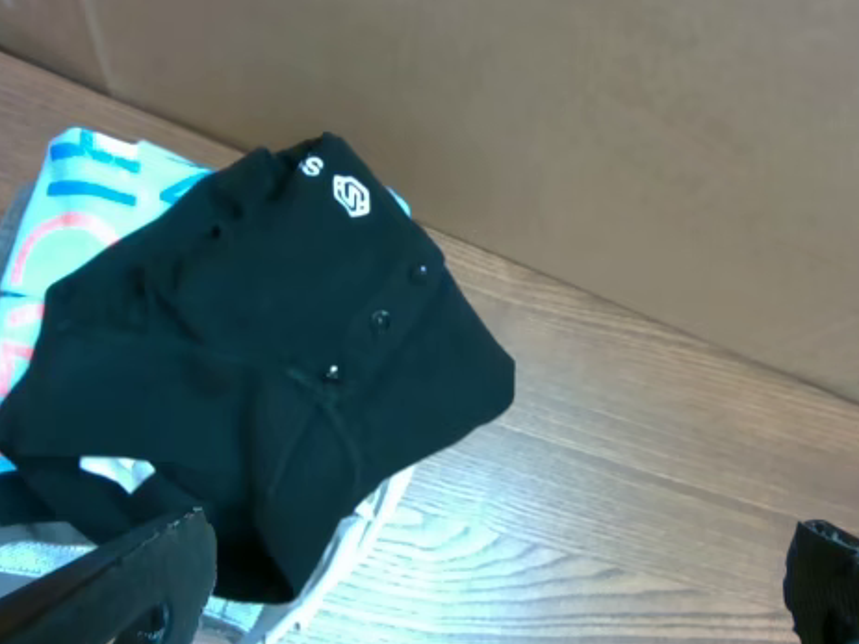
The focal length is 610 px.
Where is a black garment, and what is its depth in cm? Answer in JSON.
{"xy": [271, 357], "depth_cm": 29.4}
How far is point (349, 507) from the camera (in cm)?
31.6
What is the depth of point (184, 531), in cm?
8.7
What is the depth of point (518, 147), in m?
0.453
